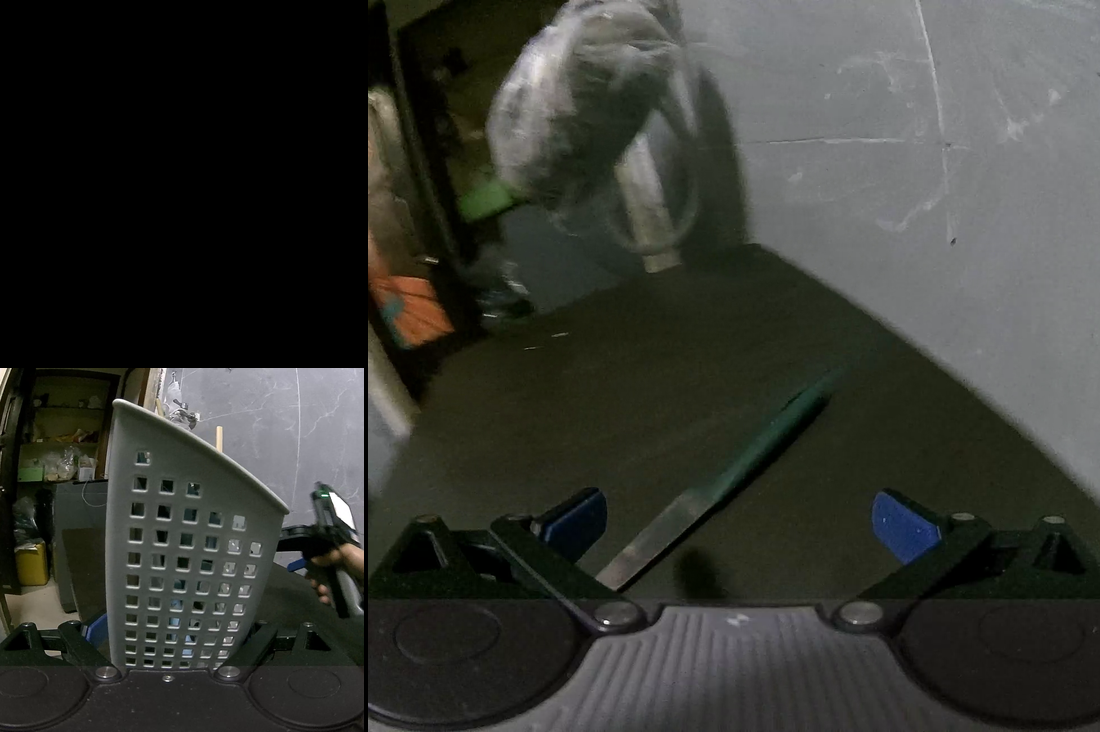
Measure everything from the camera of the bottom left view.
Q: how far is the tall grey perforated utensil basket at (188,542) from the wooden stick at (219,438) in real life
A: ~16.9 cm.
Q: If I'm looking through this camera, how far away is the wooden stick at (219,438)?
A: ~20.1 cm.
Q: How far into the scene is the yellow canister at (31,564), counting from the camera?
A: ~137.7 cm.
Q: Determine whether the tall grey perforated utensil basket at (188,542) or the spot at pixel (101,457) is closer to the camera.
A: The tall grey perforated utensil basket at (188,542).
